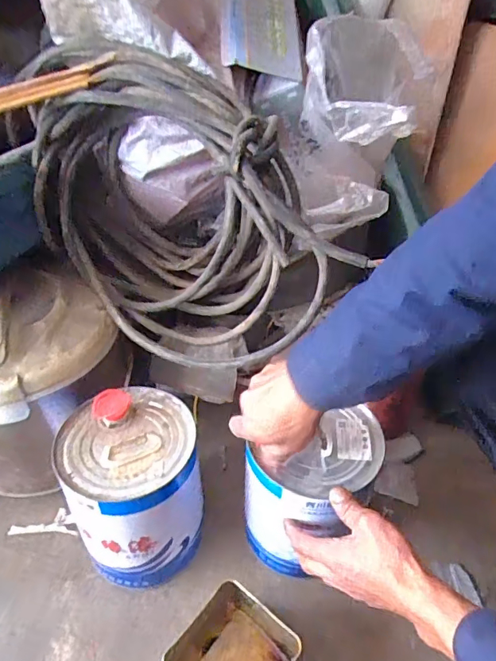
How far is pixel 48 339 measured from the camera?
1.953 feet

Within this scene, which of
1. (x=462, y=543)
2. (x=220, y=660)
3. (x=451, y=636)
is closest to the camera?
(x=451, y=636)

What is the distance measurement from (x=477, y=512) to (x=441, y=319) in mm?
557

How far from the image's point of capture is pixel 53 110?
0.649m

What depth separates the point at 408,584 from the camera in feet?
1.328

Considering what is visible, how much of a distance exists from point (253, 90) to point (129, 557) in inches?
26.89

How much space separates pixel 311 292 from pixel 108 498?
17.61 inches

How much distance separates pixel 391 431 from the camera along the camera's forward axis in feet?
2.831

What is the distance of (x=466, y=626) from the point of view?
369mm

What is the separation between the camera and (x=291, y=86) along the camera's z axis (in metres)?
0.714

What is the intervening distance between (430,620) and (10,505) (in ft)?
2.026

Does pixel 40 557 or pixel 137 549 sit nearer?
pixel 137 549

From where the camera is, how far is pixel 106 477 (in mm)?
523

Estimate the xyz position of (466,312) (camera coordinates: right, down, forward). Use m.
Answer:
(0.151, -0.012, 0.323)

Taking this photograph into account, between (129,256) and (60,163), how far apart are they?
0.570ft

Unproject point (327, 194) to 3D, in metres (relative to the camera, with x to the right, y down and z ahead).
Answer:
(0.106, -0.181, 0.622)

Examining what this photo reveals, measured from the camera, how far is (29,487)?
0.691 metres

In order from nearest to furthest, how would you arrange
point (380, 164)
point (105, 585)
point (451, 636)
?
point (451, 636), point (105, 585), point (380, 164)

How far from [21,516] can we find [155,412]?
0.306m

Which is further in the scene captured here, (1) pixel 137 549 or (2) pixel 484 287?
(1) pixel 137 549

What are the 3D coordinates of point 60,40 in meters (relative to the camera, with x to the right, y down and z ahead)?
(-0.276, -0.426, 0.688)

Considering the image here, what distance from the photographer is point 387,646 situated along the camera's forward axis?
0.584m

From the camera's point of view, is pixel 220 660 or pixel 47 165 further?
pixel 47 165
